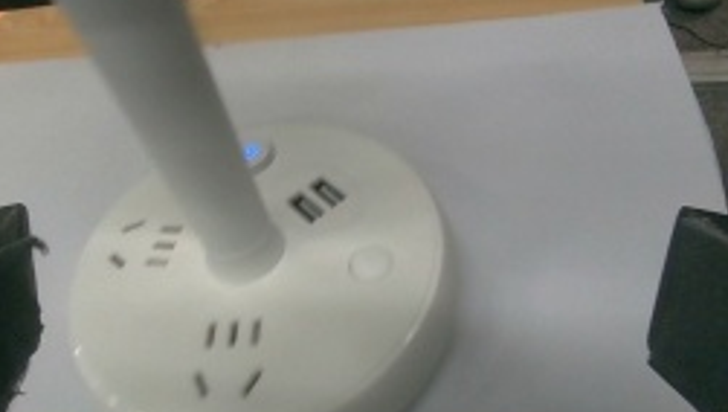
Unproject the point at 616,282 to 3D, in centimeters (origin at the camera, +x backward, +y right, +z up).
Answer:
(-19.8, 7.3, -2.3)

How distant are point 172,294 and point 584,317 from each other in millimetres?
119

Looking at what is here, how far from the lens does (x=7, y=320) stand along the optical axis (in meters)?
0.075

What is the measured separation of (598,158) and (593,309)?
0.061 meters

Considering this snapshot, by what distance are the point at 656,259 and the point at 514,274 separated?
1.60 inches

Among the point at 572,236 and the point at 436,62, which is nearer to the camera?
the point at 572,236

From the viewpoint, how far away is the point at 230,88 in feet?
0.954

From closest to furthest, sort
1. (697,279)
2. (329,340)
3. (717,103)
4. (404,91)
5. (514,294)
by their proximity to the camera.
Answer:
1. (697,279)
2. (329,340)
3. (514,294)
4. (404,91)
5. (717,103)

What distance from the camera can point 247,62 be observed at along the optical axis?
0.993 ft

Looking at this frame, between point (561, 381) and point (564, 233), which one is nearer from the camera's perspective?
point (561, 381)

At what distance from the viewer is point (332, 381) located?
0.514 ft

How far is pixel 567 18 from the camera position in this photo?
0.938 ft

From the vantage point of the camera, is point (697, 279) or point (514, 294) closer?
point (697, 279)

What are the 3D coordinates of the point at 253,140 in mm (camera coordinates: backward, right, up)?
(-216, -39, 23)

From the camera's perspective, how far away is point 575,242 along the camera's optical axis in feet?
0.685

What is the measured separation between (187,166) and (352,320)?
59mm

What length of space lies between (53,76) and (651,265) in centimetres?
29.5

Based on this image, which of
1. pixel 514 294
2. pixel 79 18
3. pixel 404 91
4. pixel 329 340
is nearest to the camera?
pixel 79 18

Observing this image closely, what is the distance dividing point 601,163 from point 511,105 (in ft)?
0.140

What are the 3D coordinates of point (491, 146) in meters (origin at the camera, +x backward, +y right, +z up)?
(-0.241, 0.046, 0.022)

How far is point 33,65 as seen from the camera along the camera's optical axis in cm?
33.6

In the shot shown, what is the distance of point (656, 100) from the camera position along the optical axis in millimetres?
244

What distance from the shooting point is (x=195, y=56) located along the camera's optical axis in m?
0.131
